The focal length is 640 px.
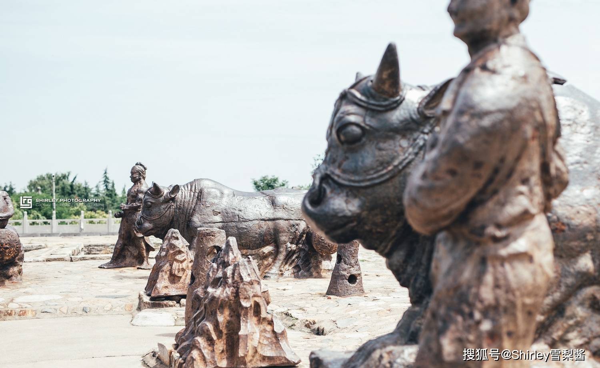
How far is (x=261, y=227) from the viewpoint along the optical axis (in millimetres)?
10289

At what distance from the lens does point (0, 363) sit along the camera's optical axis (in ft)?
17.5

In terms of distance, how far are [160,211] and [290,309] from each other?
3.92 m

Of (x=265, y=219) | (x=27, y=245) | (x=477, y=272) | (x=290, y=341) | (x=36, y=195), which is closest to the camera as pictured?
(x=477, y=272)

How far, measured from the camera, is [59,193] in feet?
141

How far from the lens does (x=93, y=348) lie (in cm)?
579

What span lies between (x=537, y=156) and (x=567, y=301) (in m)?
0.75

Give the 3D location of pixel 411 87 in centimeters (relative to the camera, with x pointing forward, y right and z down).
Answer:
(235, 41, -35)

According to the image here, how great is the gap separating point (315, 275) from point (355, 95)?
330 inches

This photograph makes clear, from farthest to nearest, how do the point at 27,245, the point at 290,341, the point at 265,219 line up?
the point at 27,245 → the point at 265,219 → the point at 290,341

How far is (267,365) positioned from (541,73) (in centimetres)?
297

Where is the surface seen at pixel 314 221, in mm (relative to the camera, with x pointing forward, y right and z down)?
(2299, 51, 134)

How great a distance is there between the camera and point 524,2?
5.71 ft

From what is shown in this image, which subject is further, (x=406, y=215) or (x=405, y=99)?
(x=405, y=99)

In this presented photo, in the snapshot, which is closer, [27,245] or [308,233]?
[308,233]

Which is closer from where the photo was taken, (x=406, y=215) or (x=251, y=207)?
(x=406, y=215)

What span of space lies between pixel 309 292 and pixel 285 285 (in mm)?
960

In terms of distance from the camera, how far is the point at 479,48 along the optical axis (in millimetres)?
1781

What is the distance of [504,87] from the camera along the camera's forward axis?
157 centimetres

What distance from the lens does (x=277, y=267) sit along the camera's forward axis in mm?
10391

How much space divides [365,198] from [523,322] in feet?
2.59

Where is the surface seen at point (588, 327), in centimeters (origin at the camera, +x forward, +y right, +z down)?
(212, 95, 47)

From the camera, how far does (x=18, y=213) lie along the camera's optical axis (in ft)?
116
